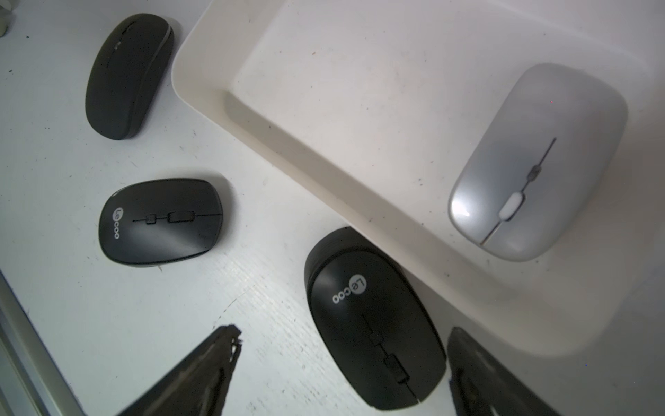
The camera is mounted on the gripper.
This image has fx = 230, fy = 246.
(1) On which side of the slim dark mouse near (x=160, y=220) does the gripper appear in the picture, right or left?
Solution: right
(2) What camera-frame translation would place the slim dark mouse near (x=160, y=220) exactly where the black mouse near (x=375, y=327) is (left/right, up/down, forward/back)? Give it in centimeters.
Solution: right by 14.0cm; down by 5.0cm; back by 3.8cm
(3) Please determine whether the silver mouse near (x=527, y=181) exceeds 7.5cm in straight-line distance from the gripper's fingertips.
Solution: yes
